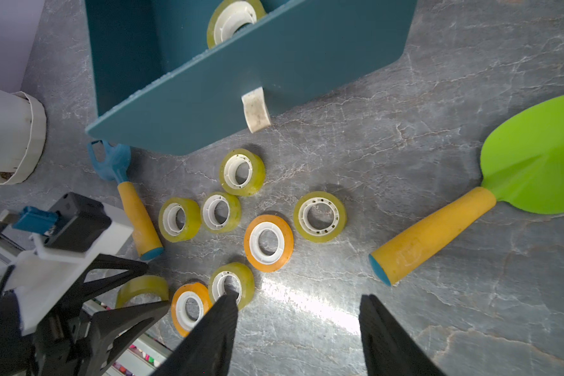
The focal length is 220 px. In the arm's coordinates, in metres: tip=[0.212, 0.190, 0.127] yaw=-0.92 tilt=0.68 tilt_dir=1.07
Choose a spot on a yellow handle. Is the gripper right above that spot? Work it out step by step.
Yellow handle: pixel (399, 256)
Where the gripper would land: (334, 262)
Gap right in the picture ≈ 0.052 m
Gap up in the picture ≈ 0.013 m
Picture right, in the arm's axes = (cos(yaw), sin(yaw)) = (cos(-0.92), sin(-0.92)) = (0.606, -0.796)
Picture up, in the arm's axes = (-sin(yaw), cos(yaw)) = (0.796, 0.606)
Move = gap right · picture right + gap up · picture up = 0.052 · (0.606, -0.796) + 0.013 · (0.796, 0.606) = (0.042, -0.034) m
New position = tip + move = (0.212, 0.190) + (0.042, -0.034) = (0.254, 0.156) m
Distance to move = √(0.042² + (-0.034)²) = 0.054 m
Lined up (within 0.02 m)? 0.054 ≥ 0.02, so no
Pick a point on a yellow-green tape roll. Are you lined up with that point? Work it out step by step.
Yellow-green tape roll: pixel (239, 156)
Where the gripper would land: (334, 262)
Gap right in the picture ≈ -0.099 m
Gap up in the picture ≈ 0.101 m
Picture right, in the arm's axes = (cos(yaw), sin(yaw)) = (cos(-0.92), sin(-0.92)) = (0.606, -0.796)
Picture up, in the arm's axes = (-sin(yaw), cos(yaw)) = (0.796, 0.606)
Move = gap right · picture right + gap up · picture up = -0.099 · (0.606, -0.796) + 0.101 · (0.796, 0.606) = (0.020, 0.140) m
New position = tip + move = (0.212, 0.190) + (0.020, 0.140) = (0.232, 0.330) m
Distance to move = √(0.020² + 0.140²) = 0.141 m
Lined up (within 0.02 m)? 0.141 ≥ 0.02, so no
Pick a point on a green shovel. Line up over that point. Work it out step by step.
Green shovel: pixel (540, 159)
Where the gripper would land: (334, 262)
Gap right in the picture ≈ 0.157 m
Gap up in the picture ≈ 0.081 m
Picture right, in the arm's axes = (cos(yaw), sin(yaw)) = (cos(-0.92), sin(-0.92)) = (0.606, -0.796)
Picture up, in the arm's axes = (-sin(yaw), cos(yaw)) = (0.796, 0.606)
Move = gap right · picture right + gap up · picture up = 0.157 · (0.606, -0.796) + 0.081 · (0.796, 0.606) = (0.160, -0.076) m
New position = tip + move = (0.212, 0.190) + (0.160, -0.076) = (0.372, 0.114) m
Distance to move = √(0.160² + (-0.076)²) = 0.177 m
Lined up before the move (within 0.02 m)? 0.177 ≥ 0.02, so no
